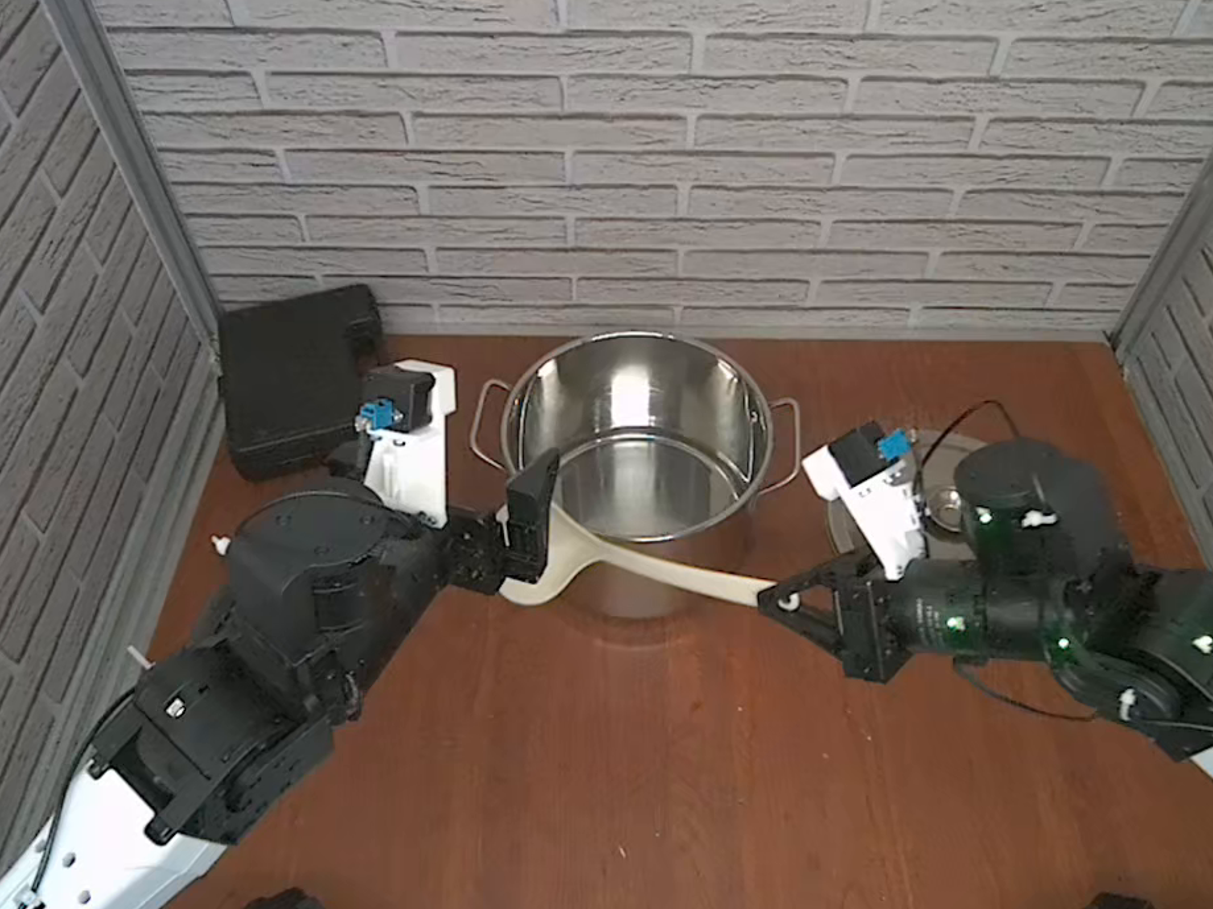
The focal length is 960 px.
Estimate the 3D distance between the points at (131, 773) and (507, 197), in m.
0.813
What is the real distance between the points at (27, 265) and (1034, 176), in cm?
104.8
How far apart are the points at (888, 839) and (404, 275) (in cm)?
83.3
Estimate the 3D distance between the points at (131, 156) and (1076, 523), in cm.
99.8
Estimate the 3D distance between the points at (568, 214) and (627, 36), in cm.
23.4
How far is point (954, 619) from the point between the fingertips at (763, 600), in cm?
14.1
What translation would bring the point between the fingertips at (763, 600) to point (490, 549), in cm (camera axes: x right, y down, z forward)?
-17.2, -4.7, -9.3
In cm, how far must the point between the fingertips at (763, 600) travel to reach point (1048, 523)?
22.0
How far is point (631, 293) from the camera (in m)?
1.212
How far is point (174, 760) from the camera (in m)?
0.437
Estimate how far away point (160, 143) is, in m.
1.047
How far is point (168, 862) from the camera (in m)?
0.421
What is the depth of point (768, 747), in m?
0.902
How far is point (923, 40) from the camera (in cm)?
96.8
